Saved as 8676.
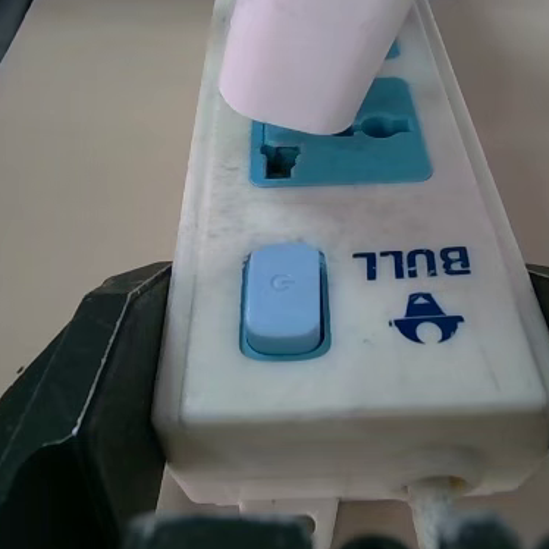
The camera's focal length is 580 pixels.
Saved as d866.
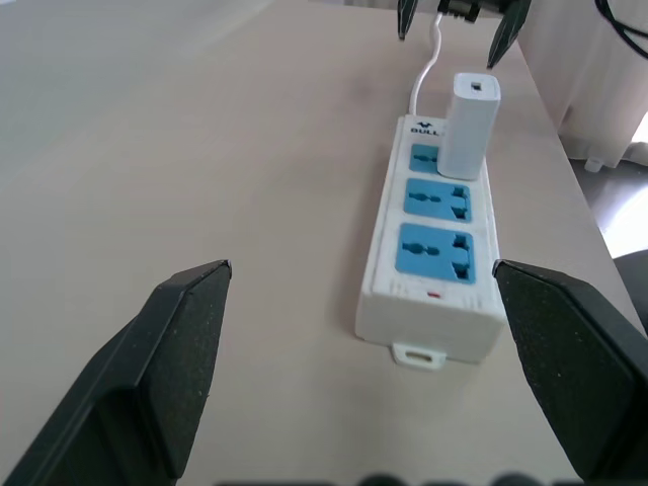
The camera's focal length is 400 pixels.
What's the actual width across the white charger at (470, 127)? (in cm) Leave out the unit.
2.2
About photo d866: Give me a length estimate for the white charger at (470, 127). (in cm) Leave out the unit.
5.5
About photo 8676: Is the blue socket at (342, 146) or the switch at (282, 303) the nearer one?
switch
